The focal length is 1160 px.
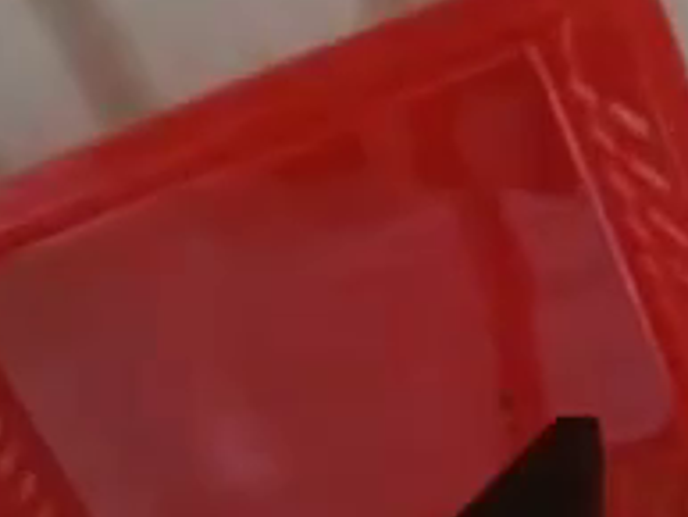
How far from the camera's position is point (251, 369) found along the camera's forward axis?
185 mm

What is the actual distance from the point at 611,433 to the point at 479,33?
0.09 metres

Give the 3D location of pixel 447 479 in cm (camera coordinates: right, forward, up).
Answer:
(1.7, 18.8, -3.6)

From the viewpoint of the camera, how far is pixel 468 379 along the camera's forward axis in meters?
0.18

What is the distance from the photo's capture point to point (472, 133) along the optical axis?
0.550ft

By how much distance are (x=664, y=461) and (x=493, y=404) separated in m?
0.03

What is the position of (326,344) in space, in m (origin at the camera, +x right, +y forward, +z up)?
(-0.002, 0.182, -0.013)

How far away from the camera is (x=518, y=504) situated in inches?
3.21

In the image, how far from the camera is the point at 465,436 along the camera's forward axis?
185mm

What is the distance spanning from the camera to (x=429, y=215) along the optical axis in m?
0.17

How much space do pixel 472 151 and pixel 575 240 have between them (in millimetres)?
20

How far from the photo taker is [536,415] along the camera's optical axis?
7.16 inches

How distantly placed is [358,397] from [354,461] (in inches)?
0.46

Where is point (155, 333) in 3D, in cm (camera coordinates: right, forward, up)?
(-2.8, 18.5, -1.1)

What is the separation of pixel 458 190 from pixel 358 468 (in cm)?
5.0

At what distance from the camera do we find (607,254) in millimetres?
170

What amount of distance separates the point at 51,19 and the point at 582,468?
0.371 feet

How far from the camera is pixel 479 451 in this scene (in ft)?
0.61
